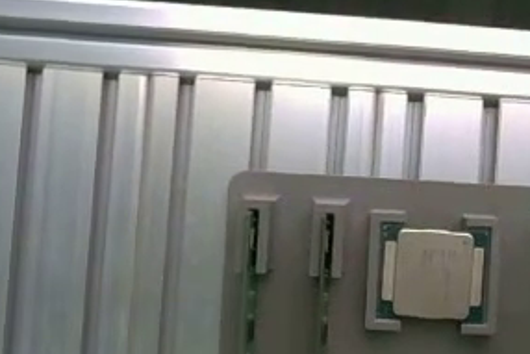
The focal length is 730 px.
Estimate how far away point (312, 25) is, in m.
0.384
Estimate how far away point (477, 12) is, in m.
1.234
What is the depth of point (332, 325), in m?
0.370
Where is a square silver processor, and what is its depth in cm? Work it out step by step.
Location: (429, 260)
Edges: (385, 272), (472, 276)
Size in the image = sqrt((472 - 385)**2 + (276 - 272)**2) = 87 px
Actual size ~ 4.3 cm
Distance = focal length * actual size / size in the image = 730 * 4.3 / 87 = 36.1 cm
